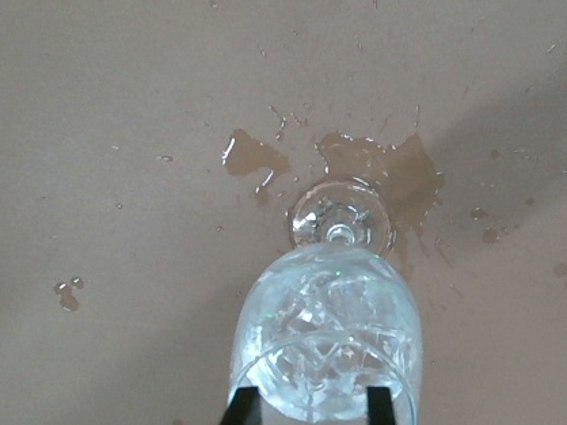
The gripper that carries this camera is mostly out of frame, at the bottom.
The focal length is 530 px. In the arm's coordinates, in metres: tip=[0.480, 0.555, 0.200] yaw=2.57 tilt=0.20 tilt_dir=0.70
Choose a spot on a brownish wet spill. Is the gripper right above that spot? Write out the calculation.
Brownish wet spill: pixel (244, 156)
Where the gripper would land: (315, 392)
Error right in the image ≈ -0.066 m
Error up in the image ≈ 0.045 m
Image right, in the arm's axes = (cos(yaw), sin(yaw)) = (cos(2.57), sin(2.57)) = (-0.841, 0.541)
Image up, in the arm's axes = (-sin(yaw), cos(yaw)) = (-0.541, -0.841)
Move = error right * image right + error up * image up = -0.066 * (-0.841, 0.541) + 0.045 * (-0.541, -0.841) = (0.031, -0.074) m
New position = tip + move = (0.480, 0.555) + (0.031, -0.074) = (0.511, 0.481) m
Length of the move = sqrt(0.031^2 + (-0.074)^2) = 0.080 m
Lined up (within 0.02 m)? 0.080 >= 0.02, so no
